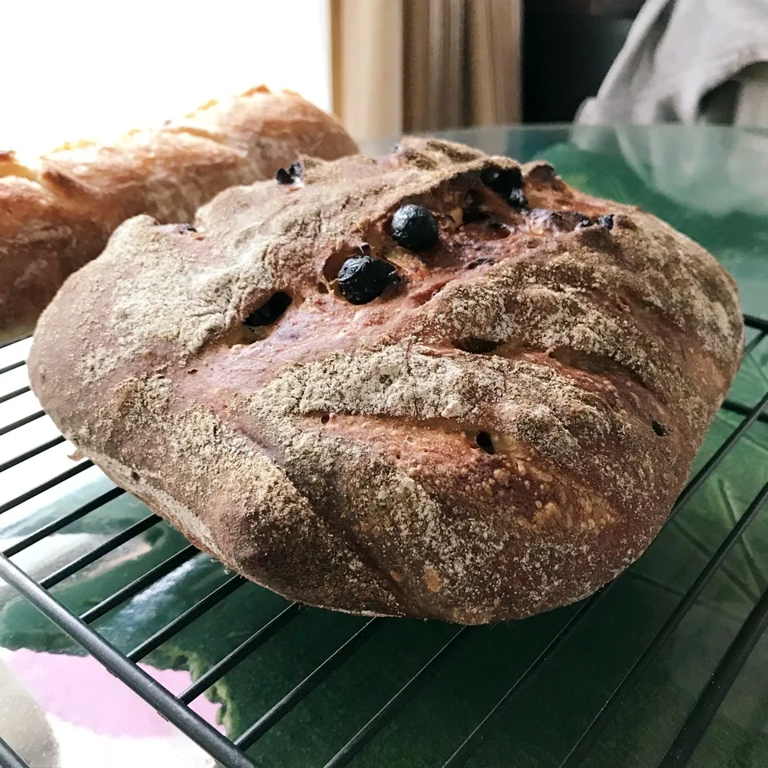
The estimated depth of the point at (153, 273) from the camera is 38.2cm.
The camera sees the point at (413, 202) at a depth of 38.3cm.
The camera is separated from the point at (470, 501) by 31.0cm.
